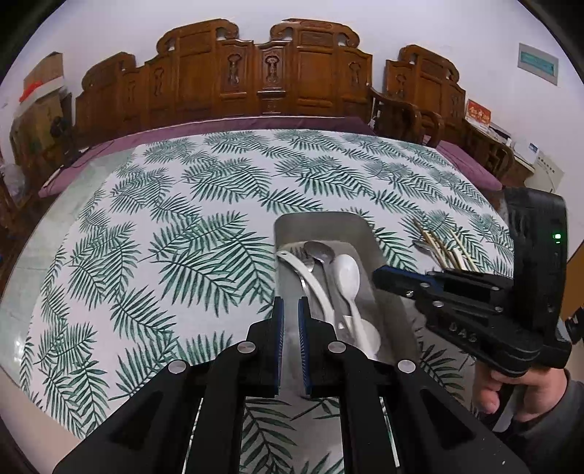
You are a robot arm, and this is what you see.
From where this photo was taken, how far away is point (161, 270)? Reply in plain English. Measured from the camera, point (161, 270) is 27.4 centimeters away.
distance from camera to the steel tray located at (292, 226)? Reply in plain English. The steel tray located at (292, 226) lies at roughly 29.2 centimeters from the camera.
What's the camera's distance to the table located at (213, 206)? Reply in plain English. From the viewpoint of this photo, the table located at (213, 206) is 36.8 centimeters away.
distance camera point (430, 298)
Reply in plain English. The distance between the camera and point (430, 298) comes out to 12.9 centimeters.
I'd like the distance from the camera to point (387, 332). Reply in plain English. The picture puts point (387, 332) at a depth of 22.9 centimeters.
